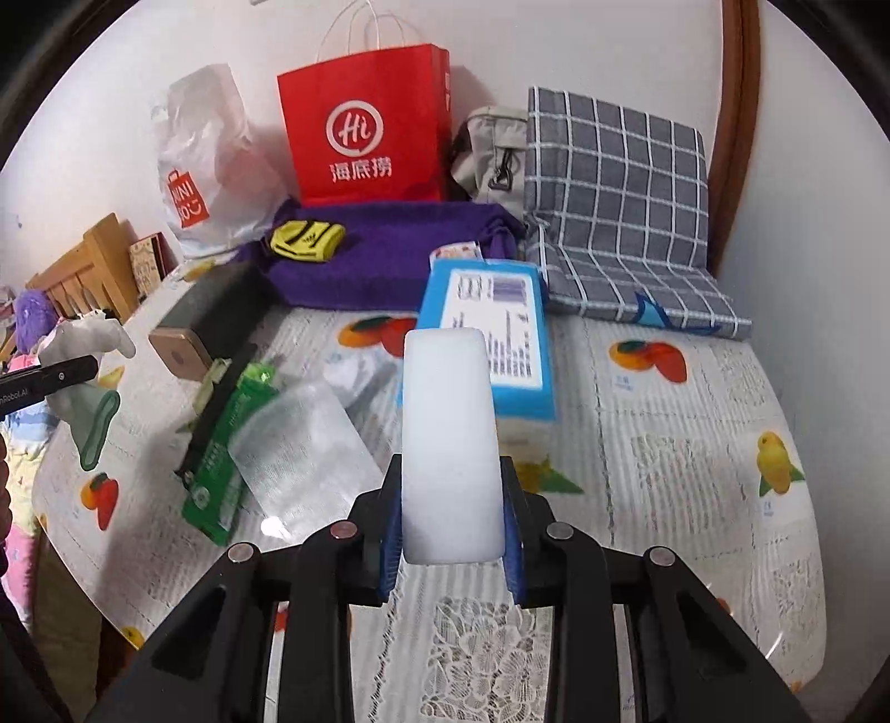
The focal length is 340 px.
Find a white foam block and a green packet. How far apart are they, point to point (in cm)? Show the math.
White foam block: at (451, 434), depth ≈ 9.7 cm
Green packet: at (219, 464), depth ≈ 20.4 cm
Offset in the image plane ≈ 17.7 cm
Depth offset = 20.4 − 9.7 = 10.7 cm
Straight-line distance = √(offset in the image plane² + depth offset²) = √(17.7² + 10.7²) = 20.7 cm
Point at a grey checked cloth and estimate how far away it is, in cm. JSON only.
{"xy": [612, 212], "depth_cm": 35.8}
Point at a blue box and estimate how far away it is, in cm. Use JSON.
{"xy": [495, 334], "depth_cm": 21.7}
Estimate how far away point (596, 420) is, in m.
0.239
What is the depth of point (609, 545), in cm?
17.7
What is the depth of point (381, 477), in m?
0.213
